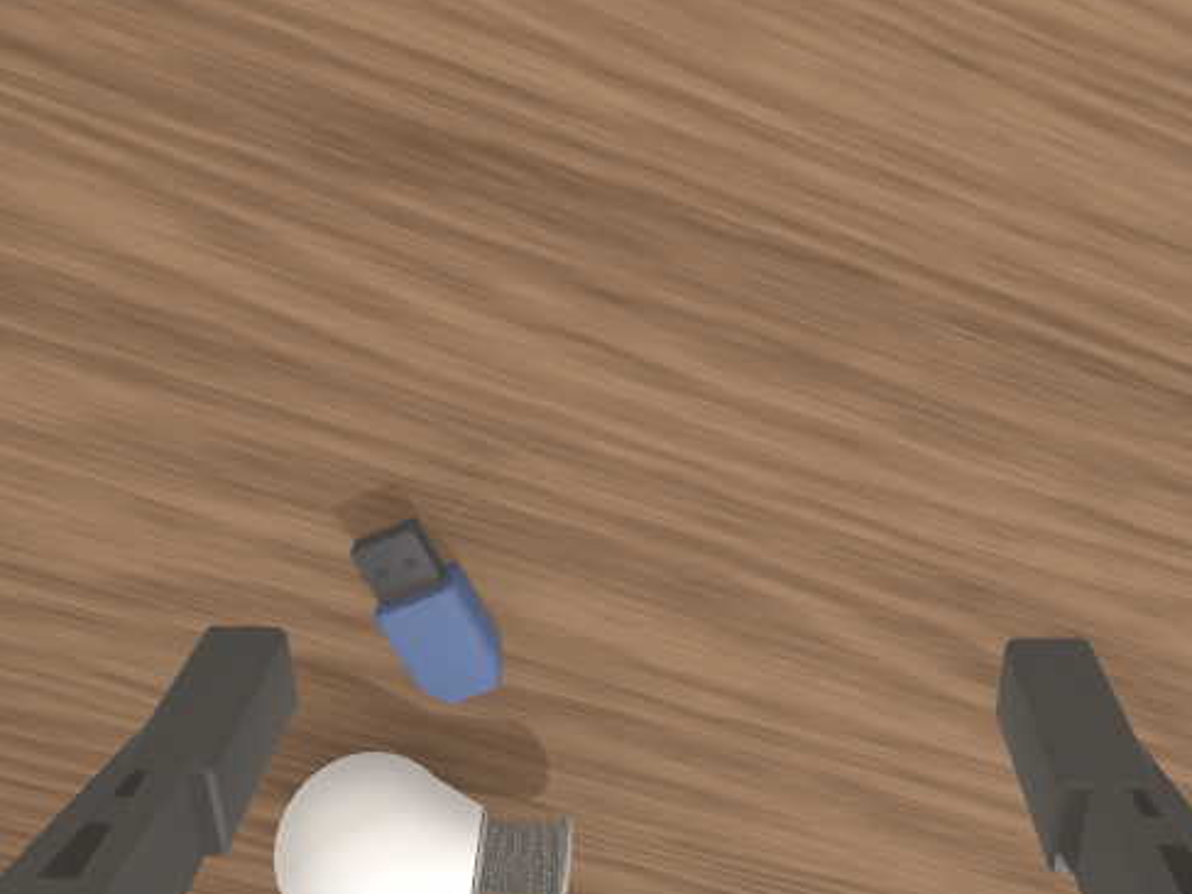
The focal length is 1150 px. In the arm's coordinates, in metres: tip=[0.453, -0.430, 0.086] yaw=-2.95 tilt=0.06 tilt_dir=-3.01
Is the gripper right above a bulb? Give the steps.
Bulb: at (405, 851)
Where the gripper would land: (638, 361)
Gap right in the picture ≈ -0.042 m
Gap up in the picture ≈ -0.079 m
Picture right, in the arm's axes = (cos(yaw), sin(yaw)) = (cos(-2.95), sin(-2.95)) = (-0.982, -0.190)
Picture up, in the arm's axes = (-sin(yaw), cos(yaw)) = (0.190, -0.982)
Move = gap right × picture right + gap up × picture up = -0.042 × (-0.982, -0.190) + (-0.079) × (0.190, -0.982) = (0.026, 0.086) m
Target = tip + move = (0.453, -0.430) + (0.026, 0.086) = (0.479, -0.344) m
Length of the move = √(0.026² + 0.086²) = 0.090 m
Lined up (within 0.02 m)? 0.090 ≥ 0.02, so no
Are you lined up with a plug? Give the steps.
Plug: at (429, 613)
Where the gripper would land: (638, 361)
Gap right in the picture ≈ -0.037 m
Gap up in the picture ≈ -0.042 m
Picture right, in the arm's axes = (cos(yaw), sin(yaw)) = (cos(-2.95), sin(-2.95)) = (-0.982, -0.190)
Picture up, in the arm's axes = (-sin(yaw), cos(yaw)) = (0.190, -0.982)
Move = gap right × picture right + gap up × picture up = -0.037 × (-0.982, -0.190) + (-0.042) × (0.190, -0.982) = (0.028, 0.048) m
Target = tip + move = (0.453, -0.430) + (0.028, 0.048) = (0.481, -0.382) m
Length of the move = √(0.028² + 0.048²) = 0.056 m
Lined up (within 0.02 m)? 0.056 ≥ 0.02, so no
